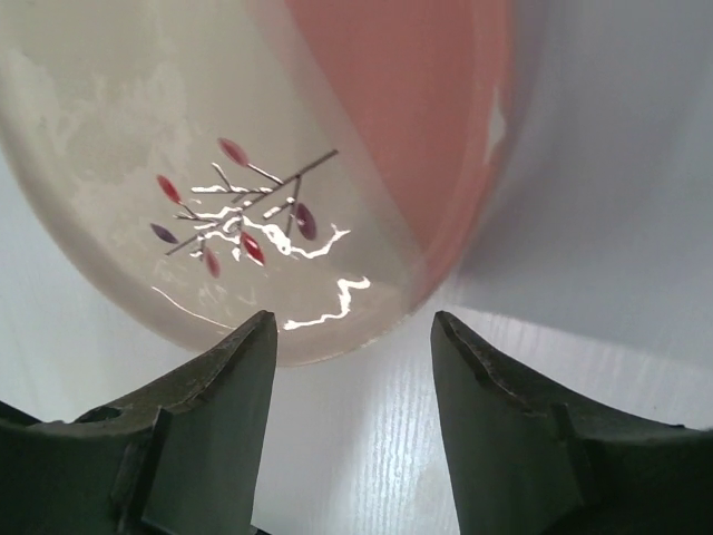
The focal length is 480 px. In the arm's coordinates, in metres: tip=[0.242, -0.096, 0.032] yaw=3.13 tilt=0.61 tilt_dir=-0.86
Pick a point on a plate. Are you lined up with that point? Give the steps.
Plate: at (252, 144)
Spot straight below the gripper: (380, 292)
Gap right in the image ≈ -0.048 m
Gap up in the image ≈ 0.046 m
Image right, in the arm's axes = (cos(yaw), sin(yaw)) = (cos(3.13), sin(3.13)) = (-1.000, 0.012)
Image up, in the arm's axes = (-sin(yaw), cos(yaw)) = (-0.012, -1.000)
Move = gap right × image right + gap up × image up = -0.048 × (-1.000, 0.012) + 0.046 × (-0.012, -1.000) = (0.047, -0.047) m
Goal = tip + move = (0.242, -0.096) + (0.047, -0.047) = (0.289, -0.143) m
Length of the move = √(0.047² + (-0.047)²) = 0.066 m
Lined up (within 0.02 m)? 0.066 ≥ 0.02, so no
